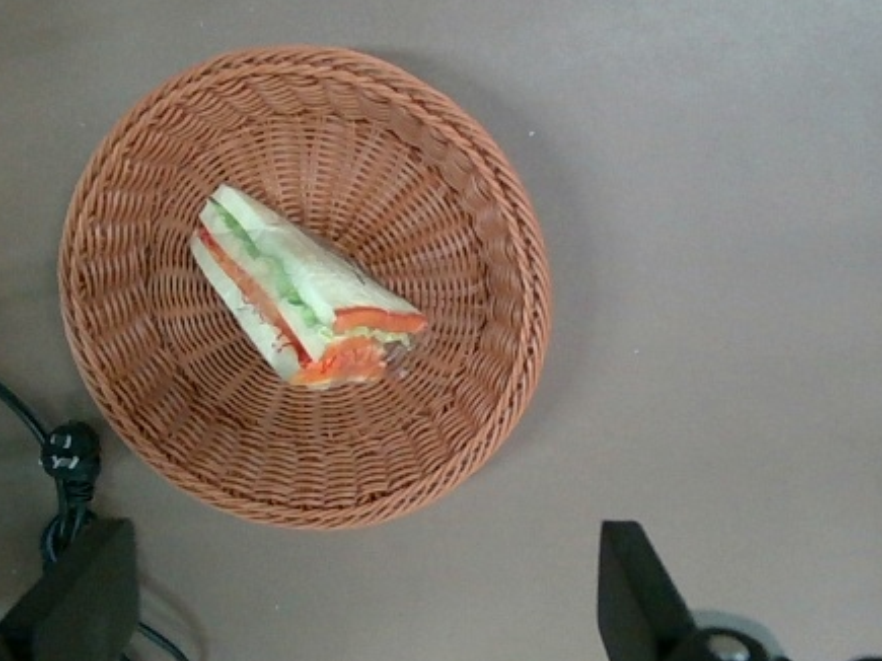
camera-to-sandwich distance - 40.1 centimeters
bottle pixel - not found
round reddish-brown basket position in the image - column 122, row 392
